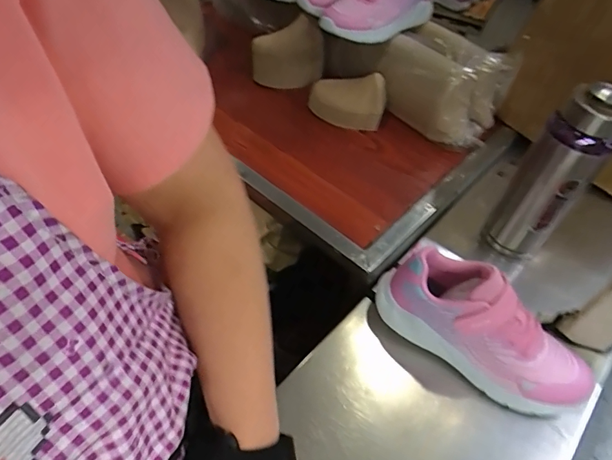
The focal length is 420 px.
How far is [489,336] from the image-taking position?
43.1 centimetres

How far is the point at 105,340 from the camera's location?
0.198 meters

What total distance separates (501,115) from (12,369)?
793 millimetres

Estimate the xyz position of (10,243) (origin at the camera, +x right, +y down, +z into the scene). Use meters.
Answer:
(-0.115, 0.005, 0.163)

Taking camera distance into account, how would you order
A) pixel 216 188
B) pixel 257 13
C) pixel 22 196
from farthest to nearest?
pixel 257 13 → pixel 216 188 → pixel 22 196

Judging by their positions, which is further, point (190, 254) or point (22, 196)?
point (190, 254)

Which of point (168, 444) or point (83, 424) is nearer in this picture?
point (83, 424)

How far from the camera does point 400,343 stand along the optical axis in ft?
1.661

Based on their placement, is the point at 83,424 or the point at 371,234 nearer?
the point at 83,424

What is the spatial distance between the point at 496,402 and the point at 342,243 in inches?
9.96

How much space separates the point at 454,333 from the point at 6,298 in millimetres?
405

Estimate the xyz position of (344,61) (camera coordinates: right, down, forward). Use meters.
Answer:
(0.067, -0.293, 0.729)

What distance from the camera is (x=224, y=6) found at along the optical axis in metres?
0.963

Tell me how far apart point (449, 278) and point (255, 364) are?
0.916ft

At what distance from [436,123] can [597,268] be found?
334 mm

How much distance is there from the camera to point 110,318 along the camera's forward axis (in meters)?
0.204

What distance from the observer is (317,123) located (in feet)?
2.410

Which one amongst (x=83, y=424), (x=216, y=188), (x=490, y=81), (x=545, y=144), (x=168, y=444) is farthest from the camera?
(x=490, y=81)

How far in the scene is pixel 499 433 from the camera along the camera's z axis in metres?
0.440

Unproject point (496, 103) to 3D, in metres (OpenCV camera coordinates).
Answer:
(0.325, -0.217, 0.717)

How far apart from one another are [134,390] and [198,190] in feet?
0.431

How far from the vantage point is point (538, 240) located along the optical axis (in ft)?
1.800

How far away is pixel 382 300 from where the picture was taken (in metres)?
0.502
